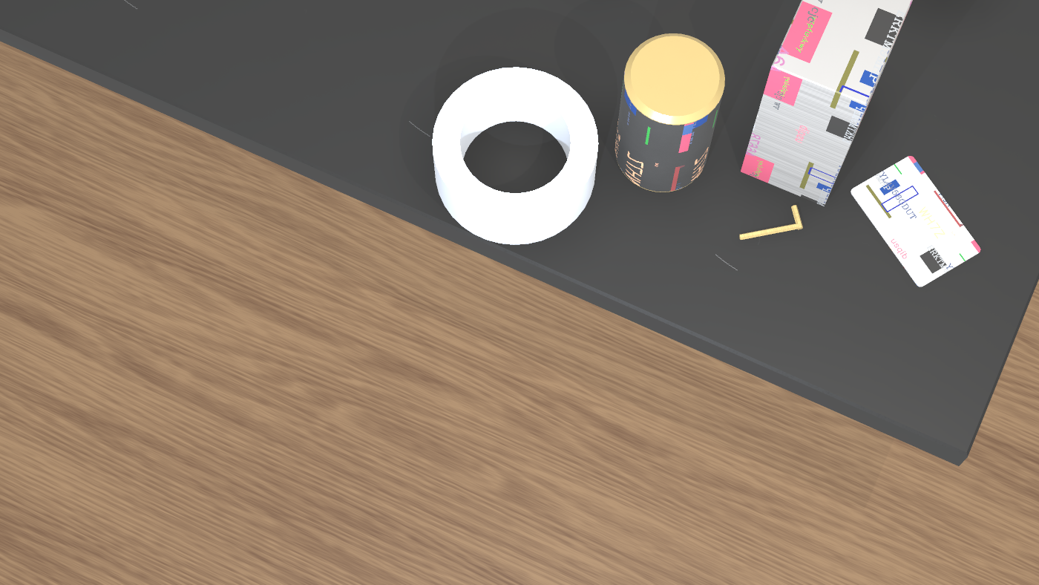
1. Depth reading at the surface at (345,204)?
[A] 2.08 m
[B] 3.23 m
[A]
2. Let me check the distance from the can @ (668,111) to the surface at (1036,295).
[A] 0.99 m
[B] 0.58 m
[A]
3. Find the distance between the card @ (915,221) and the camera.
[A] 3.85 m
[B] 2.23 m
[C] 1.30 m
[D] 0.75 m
[C]
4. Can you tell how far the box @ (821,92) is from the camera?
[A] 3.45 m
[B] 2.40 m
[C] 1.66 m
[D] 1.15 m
[D]
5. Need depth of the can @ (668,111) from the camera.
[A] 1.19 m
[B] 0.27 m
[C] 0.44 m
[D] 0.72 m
[A]
